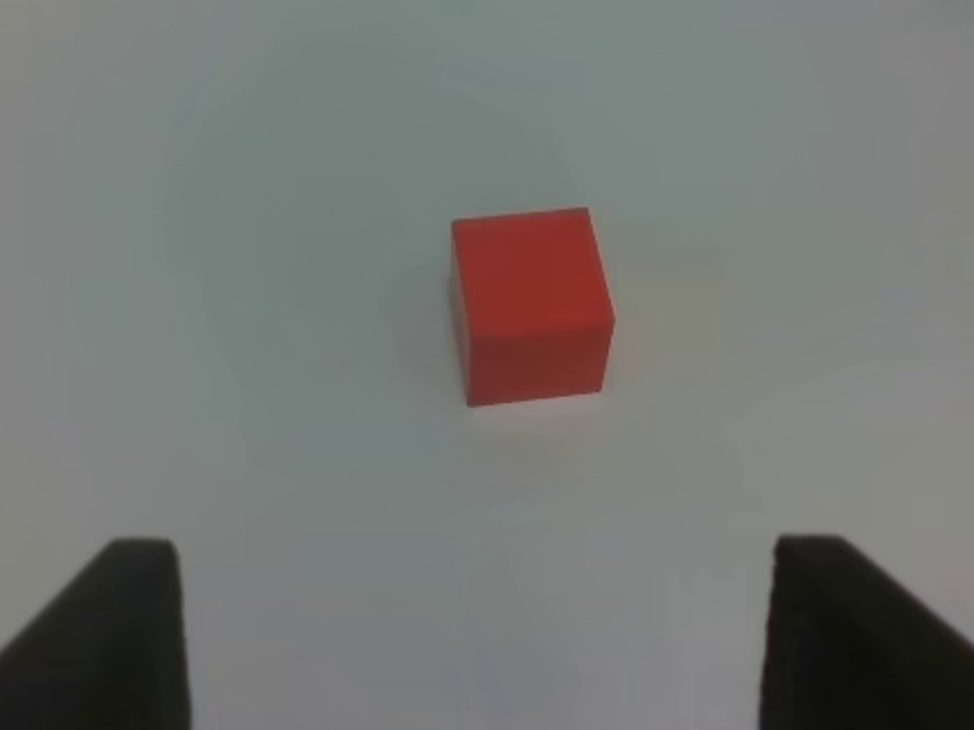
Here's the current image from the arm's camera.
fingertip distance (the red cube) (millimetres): 229
